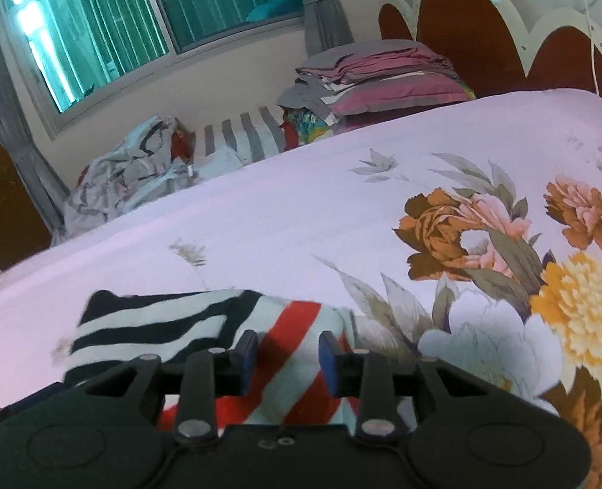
1. Point <531, 244> or the sheet at <419, 170>: which one is nearer the camera? Answer in a sentence.
Between point <531, 244> and the sheet at <419, 170>, the lens is nearest to point <531, 244>.
2. Assess if the garment at <194, 328> is at a larger distance from the camera than point <180, 431>.
yes
3. What is the depth value of point <500, 348>? Round it. Answer in a sentence.
Measured from the camera, point <500, 348> is 17cm away.
4. What distance separates point <60, 190> from the camera? Round it. Answer in a sentence.
The camera depth at point <60, 190> is 148cm.
5. How far does point <194, 47> lie from the point of view of this shot? Round it. Answer in a sentence.
The camera's distance to point <194, 47> comes out to 138cm.
6. I'd like the distance from the camera to point <220, 480>. Round it. Answer in a sentence.
The range from the camera to point <220, 480> is 4cm.
